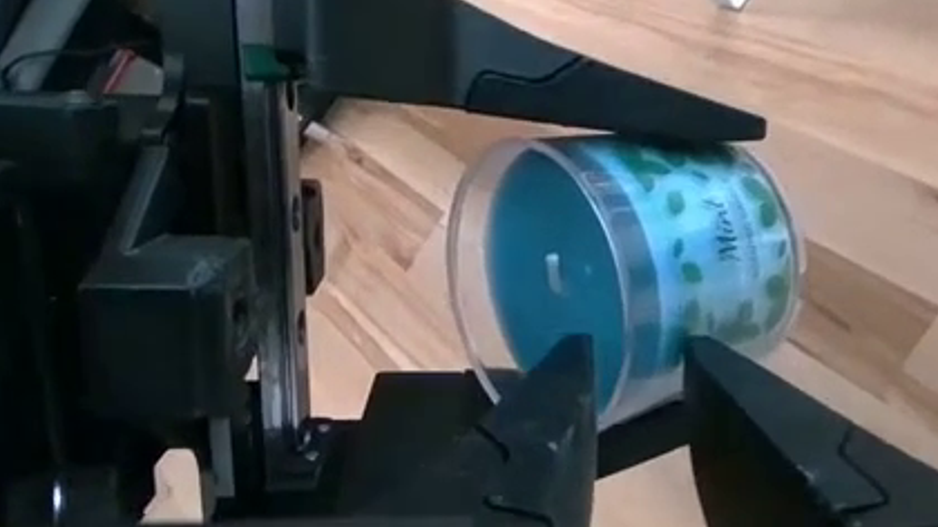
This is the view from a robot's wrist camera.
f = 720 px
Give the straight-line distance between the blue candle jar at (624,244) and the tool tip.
0.018 metres.
